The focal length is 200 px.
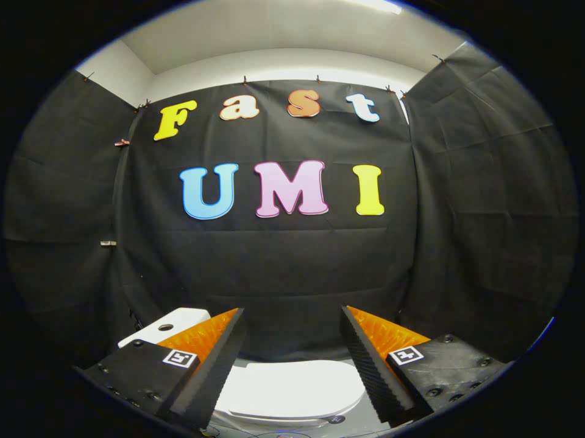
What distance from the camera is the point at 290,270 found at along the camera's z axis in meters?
0.905

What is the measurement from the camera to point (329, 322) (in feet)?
2.991

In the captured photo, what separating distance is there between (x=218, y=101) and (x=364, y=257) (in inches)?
54.66

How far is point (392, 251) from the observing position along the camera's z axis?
3.139 ft

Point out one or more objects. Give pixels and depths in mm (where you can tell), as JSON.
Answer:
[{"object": "pale floor strip", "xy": [356, 420]}, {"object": "white tank", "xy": [167, 325], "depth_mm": 418}]

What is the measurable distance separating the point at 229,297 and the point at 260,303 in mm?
162

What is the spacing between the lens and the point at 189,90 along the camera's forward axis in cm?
97.1

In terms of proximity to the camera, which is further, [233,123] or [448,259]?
[233,123]

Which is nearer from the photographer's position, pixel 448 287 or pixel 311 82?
pixel 448 287

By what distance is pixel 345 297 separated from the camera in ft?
3.043

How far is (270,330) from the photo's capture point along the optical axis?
2.907 feet

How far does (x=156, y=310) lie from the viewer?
83.9 cm

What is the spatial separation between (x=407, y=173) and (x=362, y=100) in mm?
665

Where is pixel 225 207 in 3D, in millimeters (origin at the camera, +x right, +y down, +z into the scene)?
(-323, -63, 905)

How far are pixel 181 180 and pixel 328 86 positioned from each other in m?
1.209

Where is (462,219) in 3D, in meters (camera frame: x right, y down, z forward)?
(0.866, -0.004, 0.716)

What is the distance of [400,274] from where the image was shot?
0.962 meters
